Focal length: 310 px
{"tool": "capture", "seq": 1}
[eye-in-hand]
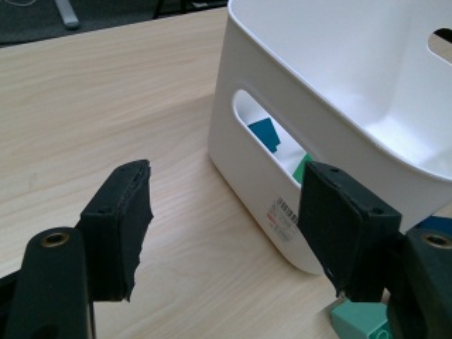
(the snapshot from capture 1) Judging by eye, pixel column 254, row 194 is 245 mm from the camera.
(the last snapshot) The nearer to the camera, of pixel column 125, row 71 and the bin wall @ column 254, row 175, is the bin wall @ column 254, row 175.
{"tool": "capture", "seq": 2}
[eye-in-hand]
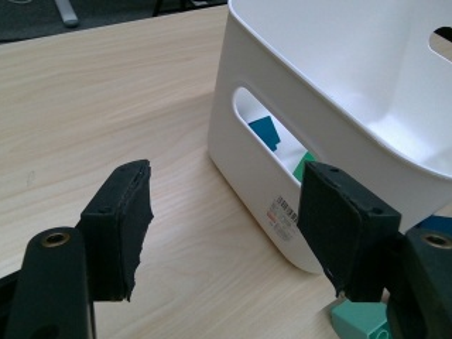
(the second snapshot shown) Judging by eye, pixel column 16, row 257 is 215 mm from the camera.
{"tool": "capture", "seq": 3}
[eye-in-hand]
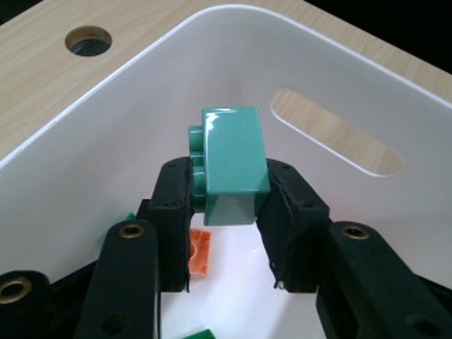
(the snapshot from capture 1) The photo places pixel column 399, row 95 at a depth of 375 mm.
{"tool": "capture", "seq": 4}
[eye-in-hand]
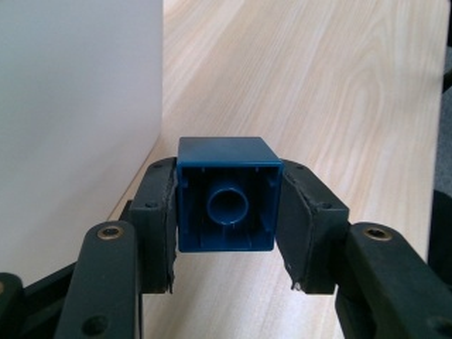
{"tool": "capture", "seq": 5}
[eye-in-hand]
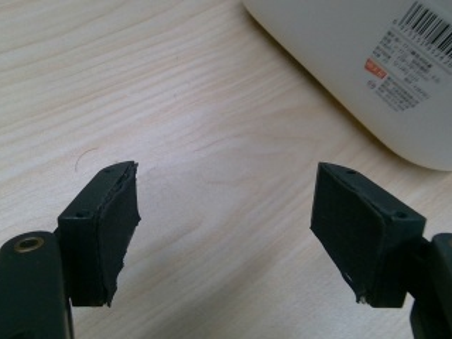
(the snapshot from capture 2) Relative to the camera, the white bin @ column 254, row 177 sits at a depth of 234 mm.
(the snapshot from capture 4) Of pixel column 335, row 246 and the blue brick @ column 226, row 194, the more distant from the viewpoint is the blue brick @ column 226, row 194.
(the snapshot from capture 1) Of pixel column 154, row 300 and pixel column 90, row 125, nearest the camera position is pixel column 154, row 300.
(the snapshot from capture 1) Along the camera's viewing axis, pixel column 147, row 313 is 213 mm out.
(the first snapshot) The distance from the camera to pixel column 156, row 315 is 214 mm.
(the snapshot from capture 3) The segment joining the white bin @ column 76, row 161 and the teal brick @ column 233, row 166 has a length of 79 mm.
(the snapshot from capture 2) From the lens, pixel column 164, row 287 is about 224 mm away.
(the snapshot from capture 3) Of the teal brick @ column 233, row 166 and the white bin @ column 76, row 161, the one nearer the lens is the teal brick.
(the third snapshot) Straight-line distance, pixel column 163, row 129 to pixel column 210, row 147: 104 mm.
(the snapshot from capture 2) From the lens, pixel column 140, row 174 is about 91 mm away.
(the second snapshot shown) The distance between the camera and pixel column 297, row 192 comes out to 197 mm.
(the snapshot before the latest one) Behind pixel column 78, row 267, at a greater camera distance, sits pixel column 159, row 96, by 105 mm.
